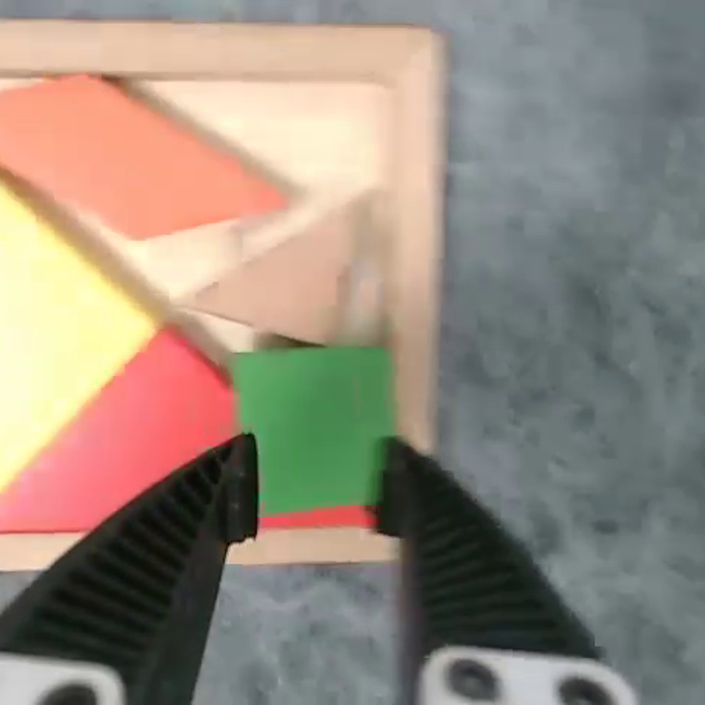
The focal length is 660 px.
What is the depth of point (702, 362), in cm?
16.4
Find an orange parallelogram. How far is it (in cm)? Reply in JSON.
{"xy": [106, 156], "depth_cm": 14.2}
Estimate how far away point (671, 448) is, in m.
0.17
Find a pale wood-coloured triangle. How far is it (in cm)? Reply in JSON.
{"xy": [290, 288], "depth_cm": 15.3}
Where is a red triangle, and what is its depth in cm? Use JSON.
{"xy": [106, 448], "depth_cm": 15.3}
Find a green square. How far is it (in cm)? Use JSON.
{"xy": [310, 420], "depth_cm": 14.0}
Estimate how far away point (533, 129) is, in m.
0.15
